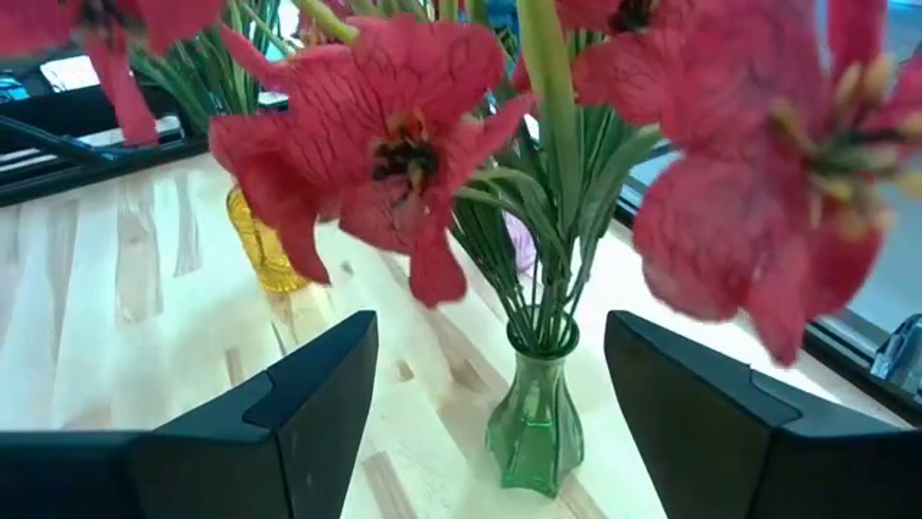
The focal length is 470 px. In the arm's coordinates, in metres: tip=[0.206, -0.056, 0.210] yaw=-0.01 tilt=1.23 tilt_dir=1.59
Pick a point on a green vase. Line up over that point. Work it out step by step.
Green vase: pixel (536, 444)
Where the gripper would land: below the image
Offset right in the image ≈ 0.022 m
Offset up in the image ≈ 0.066 m
Image right, in the arm's axes = (cos(yaw), sin(yaw)) = (cos(-0.01), sin(-0.01)) = (1.000, -0.010)
Image up, in the arm's axes = (-sin(yaw), cos(yaw)) = (0.010, 1.000)
Move = offset right × image right + offset up × image up = 0.022 × (1.000, -0.010) + 0.066 × (0.010, 1.000) = (0.023, 0.066) m
Target = tip + move = (0.206, -0.056) + (0.023, 0.066) = (0.229, 0.010) m
Distance to move = √(0.023² + 0.066²) = 0.070 m
Already lined up (within 0.02 m)? 0.070 ≥ 0.02, so no
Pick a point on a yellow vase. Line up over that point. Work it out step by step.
Yellow vase: pixel (280, 280)
Where the gripper would land: below the image
Offset right in the image ≈ -0.195 m
Offset up in the image ≈ 0.251 m
Image right, in the arm's axes = (cos(yaw), sin(yaw)) = (cos(-0.01), sin(-0.01)) = (1.000, -0.010)
Image up, in the arm's axes = (-sin(yaw), cos(yaw)) = (0.010, 1.000)
Move = offset right × image right + offset up × image up = -0.195 × (1.000, -0.010) + 0.251 × (0.010, 1.000) = (-0.192, 0.253) m
Target = tip + move = (0.206, -0.056) + (-0.192, 0.253) = (0.014, 0.197) m
Distance to move = √((-0.192)² + 0.253²) = 0.318 m
Already lined up (within 0.02 m)? 0.318 ≥ 0.02, so no
